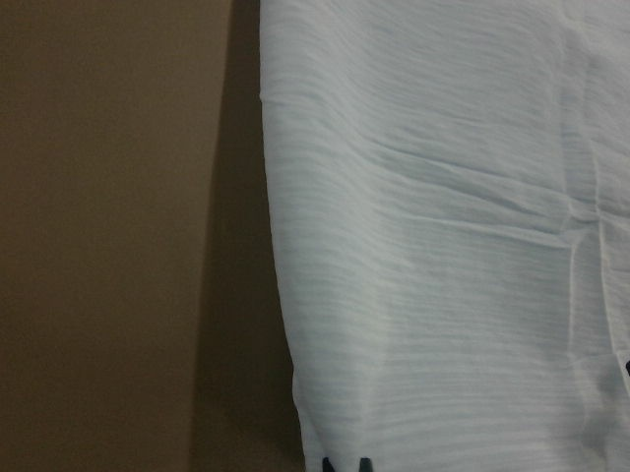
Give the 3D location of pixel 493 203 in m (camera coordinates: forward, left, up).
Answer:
(0.238, -0.093, 0.019)

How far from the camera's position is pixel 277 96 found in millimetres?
183

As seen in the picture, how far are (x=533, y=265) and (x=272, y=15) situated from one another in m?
0.179

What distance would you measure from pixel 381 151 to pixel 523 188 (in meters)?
0.086

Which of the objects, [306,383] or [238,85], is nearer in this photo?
[306,383]

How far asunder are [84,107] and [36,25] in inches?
1.44

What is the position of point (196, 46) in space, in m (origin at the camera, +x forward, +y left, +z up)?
(0.198, 0.052, 0.083)

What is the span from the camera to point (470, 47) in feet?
0.823

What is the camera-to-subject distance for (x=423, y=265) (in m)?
0.219

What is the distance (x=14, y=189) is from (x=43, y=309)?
0.045 m

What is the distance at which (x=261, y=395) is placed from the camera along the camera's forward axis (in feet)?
0.601

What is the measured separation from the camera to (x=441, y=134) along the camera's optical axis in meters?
0.233

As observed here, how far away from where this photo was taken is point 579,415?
23.4cm

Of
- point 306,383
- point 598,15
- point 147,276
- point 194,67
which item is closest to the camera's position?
point 306,383

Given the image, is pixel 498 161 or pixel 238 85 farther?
pixel 498 161

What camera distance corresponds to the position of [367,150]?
8.44 inches

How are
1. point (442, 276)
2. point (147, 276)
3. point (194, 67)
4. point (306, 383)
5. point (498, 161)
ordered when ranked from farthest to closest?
1. point (498, 161)
2. point (442, 276)
3. point (194, 67)
4. point (147, 276)
5. point (306, 383)

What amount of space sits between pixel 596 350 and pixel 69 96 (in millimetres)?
282

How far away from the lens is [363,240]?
0.642 feet

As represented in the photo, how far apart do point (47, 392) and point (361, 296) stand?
0.116 meters

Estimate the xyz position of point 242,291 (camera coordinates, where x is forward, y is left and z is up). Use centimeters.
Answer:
(18.7, 3.0, -2.2)

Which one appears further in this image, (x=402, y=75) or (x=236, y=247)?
(x=402, y=75)

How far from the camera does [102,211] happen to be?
173 millimetres
